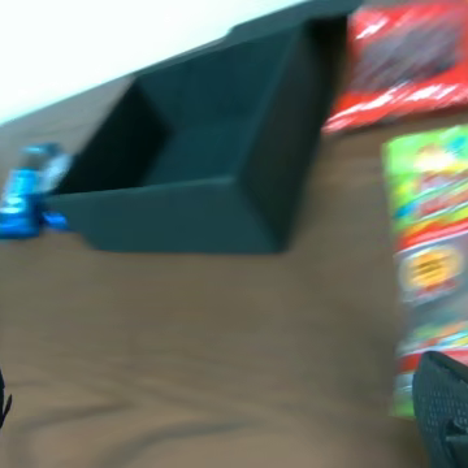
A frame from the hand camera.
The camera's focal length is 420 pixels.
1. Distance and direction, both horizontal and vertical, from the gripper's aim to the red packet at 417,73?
0.158 metres to the right, 0.049 metres up.
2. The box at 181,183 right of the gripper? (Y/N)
N.
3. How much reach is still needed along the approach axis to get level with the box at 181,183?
0.181 metres.
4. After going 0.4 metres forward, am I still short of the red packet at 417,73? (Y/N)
N.
